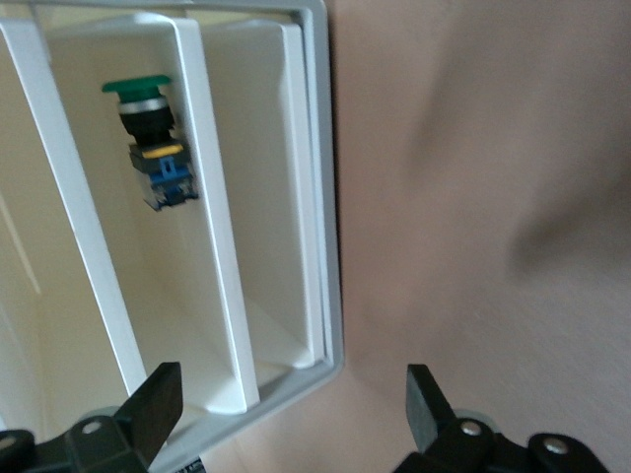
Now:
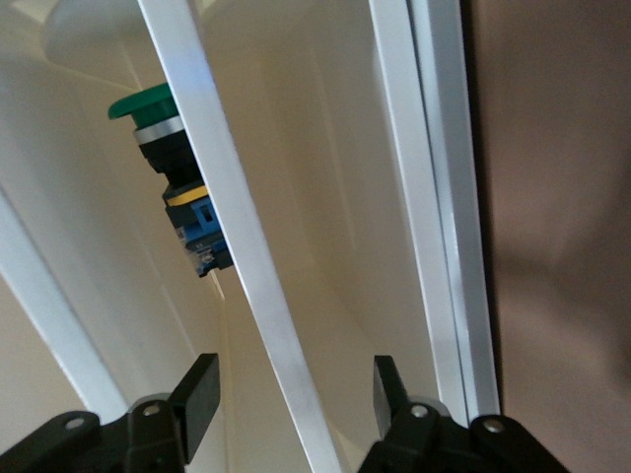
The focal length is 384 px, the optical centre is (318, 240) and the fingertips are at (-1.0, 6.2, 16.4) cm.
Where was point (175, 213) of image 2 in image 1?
[146, 163]
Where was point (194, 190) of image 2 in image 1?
[165, 148]
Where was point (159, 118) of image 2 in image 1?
[142, 98]
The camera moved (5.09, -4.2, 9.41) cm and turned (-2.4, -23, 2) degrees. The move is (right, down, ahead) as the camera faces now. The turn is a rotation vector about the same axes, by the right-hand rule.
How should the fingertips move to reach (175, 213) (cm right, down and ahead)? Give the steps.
Same point in image 1: (146, 163)
Lens distortion: small
With the camera's turn undone = (146, 163) rotated by (2.4, 23, -2) degrees = (307, 157)
Parallax in x = 307 - 175 = 132 px
Pixels from centre = 307 - 318 = -11 px
Depth = (focal length * move right - pixels from centre * move ahead) / parallax = (384 * 5.09 - (-11) * 9.41) / 132 = (1954.56 - (-103.51)) / 132 = 2058.07 / 132 = 15.6 cm
Right of the camera = (x - centre x) * depth / focal length = (175 - 318) * 15.6 / 384 = -5.8 cm
Down from the camera = (y - centre y) * depth / focal length = (213 - 240) * 15.6 / 384 = -1.1 cm
From the fingertips = (right, down, depth) - fingertips = (-5.8, -1.1, 15.6) - (-1.0, 6.2, 16.4) = (-4.8, -7.3, -0.8) cm
If I closed now, would that point be between the fingertips? no
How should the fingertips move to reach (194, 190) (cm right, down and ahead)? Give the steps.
Same point in image 1: (165, 148)
Lens distortion: small
With the camera's turn undone = (165, 148) rotated by (2.4, 23, -2) degrees = (323, 140)
Parallax in x = 323 - 194 = 129 px
Pixels from centre = 323 - 318 = 5 px
Depth = (focal length * move right - pixels from centre * move ahead) / parallax = (384 * 5.09 - 5 * 9.41) / 129 = (1954.56 - 47.05) / 129 = 1907.51 / 129 = 14.8 cm
Right of the camera = (x - centre x) * depth / focal length = (194 - 318) * 14.8 / 384 = -4.8 cm
Down from the camera = (y - centre y) * depth / focal length = (190 - 240) * 14.8 / 384 = -1.9 cm
From the fingertips = (right, down, depth) - fingertips = (-4.8, -1.9, 14.8) - (-1.0, 6.2, 16.4) = (-3.8, -8.1, -1.6) cm
If I closed now, would that point be between the fingertips? no
